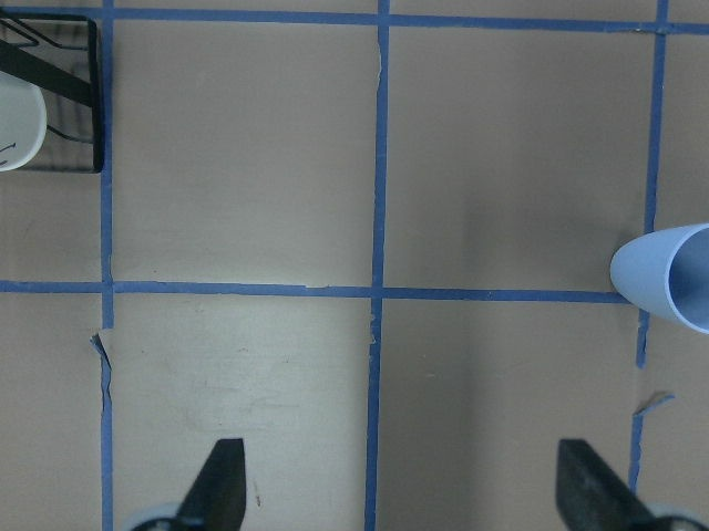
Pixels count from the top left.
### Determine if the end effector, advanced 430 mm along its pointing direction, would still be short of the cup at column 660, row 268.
no

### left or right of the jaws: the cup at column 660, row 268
right

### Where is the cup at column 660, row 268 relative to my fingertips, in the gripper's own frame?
right by 200 mm, up by 34 mm and forward by 208 mm

